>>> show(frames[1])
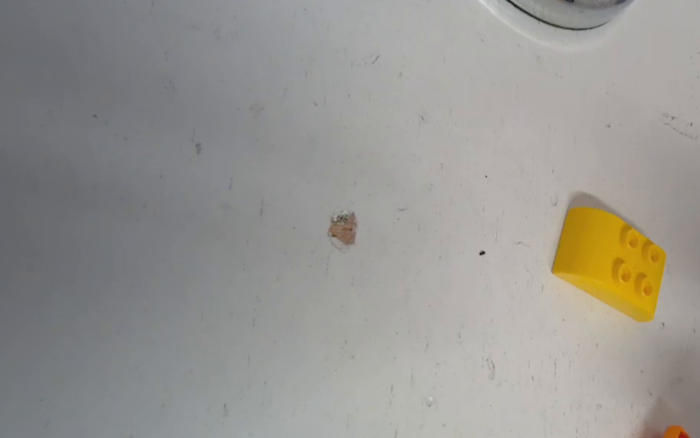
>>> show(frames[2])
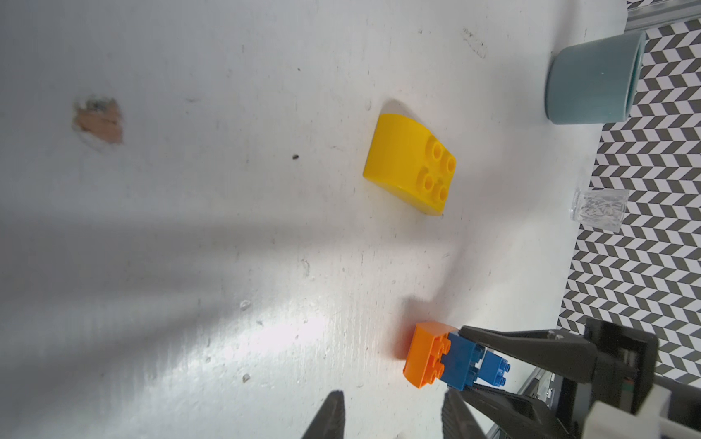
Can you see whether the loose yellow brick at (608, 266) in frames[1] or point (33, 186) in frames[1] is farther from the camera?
the loose yellow brick at (608, 266) in frames[1]

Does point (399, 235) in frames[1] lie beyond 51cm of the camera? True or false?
false

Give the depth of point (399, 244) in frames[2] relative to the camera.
17.5cm

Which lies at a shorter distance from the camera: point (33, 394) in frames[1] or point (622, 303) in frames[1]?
point (33, 394) in frames[1]

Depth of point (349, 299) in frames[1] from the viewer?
19.4cm

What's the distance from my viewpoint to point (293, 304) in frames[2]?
12.9cm

